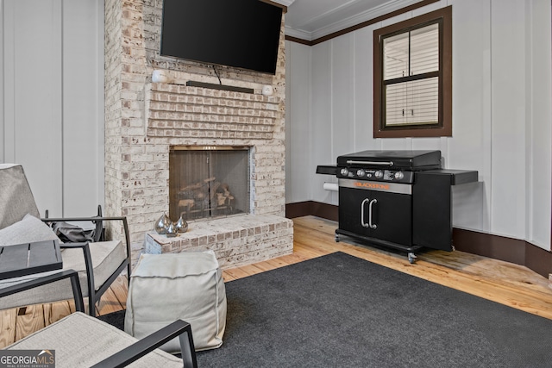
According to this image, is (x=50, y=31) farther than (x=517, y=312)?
Yes

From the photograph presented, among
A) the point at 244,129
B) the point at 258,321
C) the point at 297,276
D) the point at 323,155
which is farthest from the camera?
the point at 323,155

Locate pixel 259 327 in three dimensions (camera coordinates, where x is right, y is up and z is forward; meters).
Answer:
(-0.10, -0.85, 2.12)

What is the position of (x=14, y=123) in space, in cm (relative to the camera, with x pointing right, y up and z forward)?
(-229, 53, 314)

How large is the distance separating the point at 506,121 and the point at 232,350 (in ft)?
10.2

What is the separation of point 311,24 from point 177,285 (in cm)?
427

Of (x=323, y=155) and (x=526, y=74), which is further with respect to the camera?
(x=323, y=155)

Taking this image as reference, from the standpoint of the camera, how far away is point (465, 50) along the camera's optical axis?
3604 millimetres

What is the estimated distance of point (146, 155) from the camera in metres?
3.18

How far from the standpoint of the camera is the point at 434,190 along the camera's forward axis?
10.6ft

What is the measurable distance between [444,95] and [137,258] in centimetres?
347

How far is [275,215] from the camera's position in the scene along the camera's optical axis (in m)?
4.11

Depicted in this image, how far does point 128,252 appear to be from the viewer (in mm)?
2393

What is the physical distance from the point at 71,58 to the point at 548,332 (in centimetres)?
424

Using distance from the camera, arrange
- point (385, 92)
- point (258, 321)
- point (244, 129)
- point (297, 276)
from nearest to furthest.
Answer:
point (258, 321), point (297, 276), point (244, 129), point (385, 92)

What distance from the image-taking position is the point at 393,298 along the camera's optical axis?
8.24 feet

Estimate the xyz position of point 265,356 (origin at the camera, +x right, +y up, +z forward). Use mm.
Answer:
(-55, -876, 1817)

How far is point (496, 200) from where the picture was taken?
3.43m

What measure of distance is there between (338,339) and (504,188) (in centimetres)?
242

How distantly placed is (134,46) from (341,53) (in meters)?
2.89

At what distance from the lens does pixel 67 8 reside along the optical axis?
10.9 ft

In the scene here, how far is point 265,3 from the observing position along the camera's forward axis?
3.69 meters

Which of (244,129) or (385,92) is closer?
(244,129)
